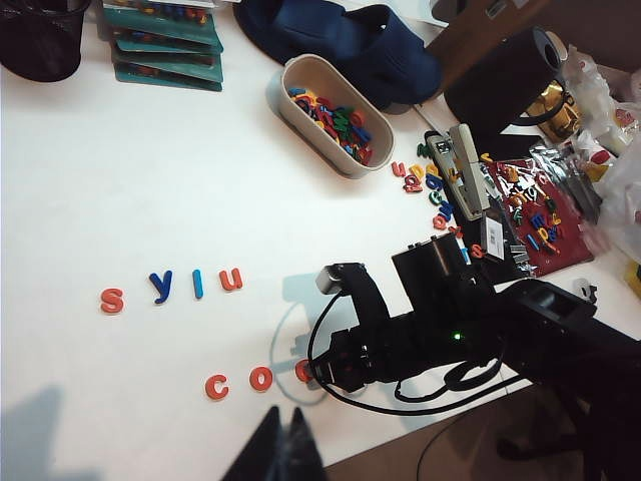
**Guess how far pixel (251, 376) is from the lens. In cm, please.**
49.0 cm

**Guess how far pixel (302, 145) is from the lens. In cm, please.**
64.7 cm

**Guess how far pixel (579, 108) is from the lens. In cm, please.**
105.4 cm

